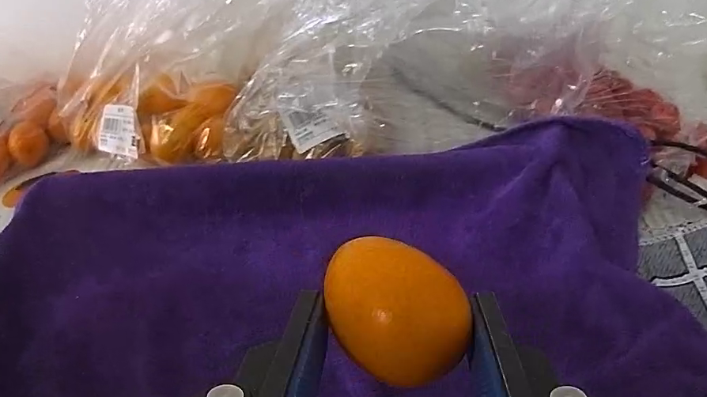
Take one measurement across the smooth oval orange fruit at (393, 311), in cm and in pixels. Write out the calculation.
Actual span ≈ 3.0 cm
Opposite edges: (356, 361), (433, 259)
Apparent span = √((433 − 356)² + (361 − 259)²) = 128 px
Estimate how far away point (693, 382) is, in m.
0.138
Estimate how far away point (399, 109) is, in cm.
28.3
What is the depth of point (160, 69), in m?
0.306
